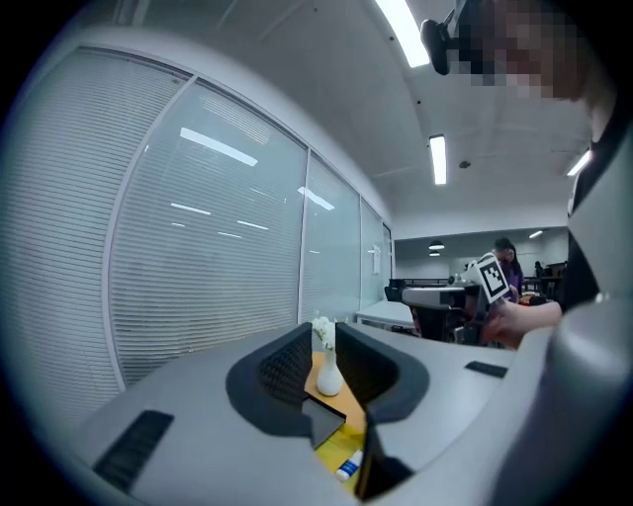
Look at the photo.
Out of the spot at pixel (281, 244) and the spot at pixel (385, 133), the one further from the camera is the spot at pixel (385, 133).
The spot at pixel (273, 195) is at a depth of 95.6 centimeters.
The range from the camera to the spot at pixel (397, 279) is 242.9 centimeters.
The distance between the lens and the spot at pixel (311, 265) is 120.3 centimeters.
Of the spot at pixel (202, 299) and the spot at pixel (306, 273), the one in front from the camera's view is the spot at pixel (202, 299).
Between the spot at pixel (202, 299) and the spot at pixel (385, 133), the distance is 324.6 centimeters.
